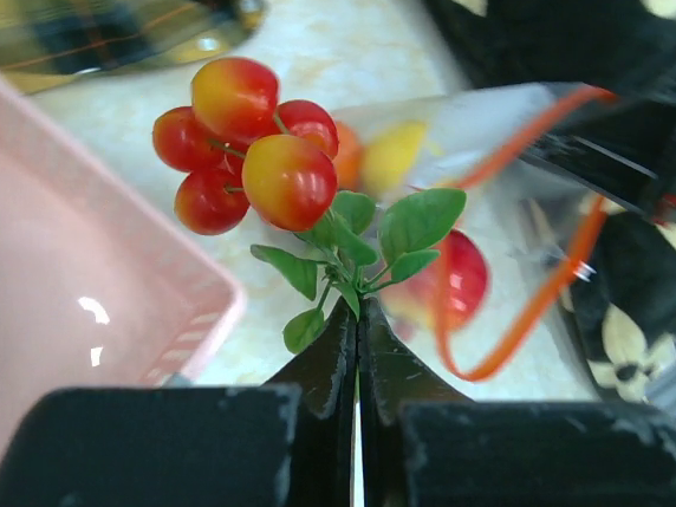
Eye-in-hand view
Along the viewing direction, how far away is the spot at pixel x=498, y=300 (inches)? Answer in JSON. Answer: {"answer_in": 20.5}
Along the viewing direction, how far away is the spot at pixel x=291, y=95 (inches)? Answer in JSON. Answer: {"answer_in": 17.5}
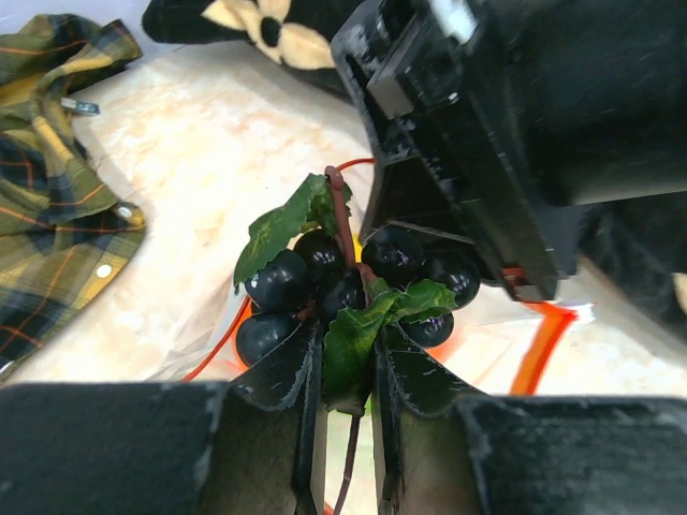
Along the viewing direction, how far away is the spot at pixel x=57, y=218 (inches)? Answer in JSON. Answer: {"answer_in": 14.2}
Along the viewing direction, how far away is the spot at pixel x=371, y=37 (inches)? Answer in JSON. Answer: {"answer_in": 3.7}
